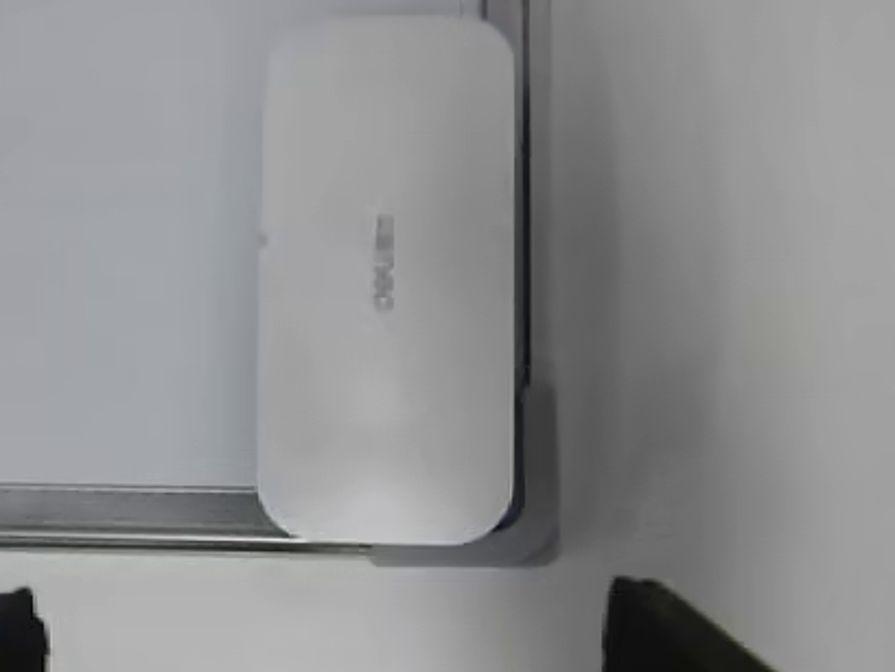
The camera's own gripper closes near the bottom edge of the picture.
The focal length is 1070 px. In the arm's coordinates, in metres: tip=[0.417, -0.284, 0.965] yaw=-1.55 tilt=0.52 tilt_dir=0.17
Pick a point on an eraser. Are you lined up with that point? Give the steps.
Eraser: at (388, 276)
Spot straight below the gripper: (362, 582)
Offset right in the image ~ 0.008 m
Offset up in the image ~ 0.082 m
Image right, in the arm's axes = (cos(yaw), sin(yaw)) = (cos(-1.55), sin(-1.55)) = (0.021, -1.000)
Image up, in the arm's axes = (-sin(yaw), cos(yaw)) = (1.000, 0.021)
Move = offset right * image right + offset up * image up = 0.008 * (0.021, -1.000) + 0.082 * (1.000, 0.021) = (0.082, -0.006) m
New position = tip + move = (0.417, -0.284) + (0.082, -0.006) = (0.499, -0.290) m
Distance to move = sqrt(0.082**2 + (-0.006)**2) = 0.082 m
Lined up (within 0.02 m)? 0.082 >= 0.02, so no
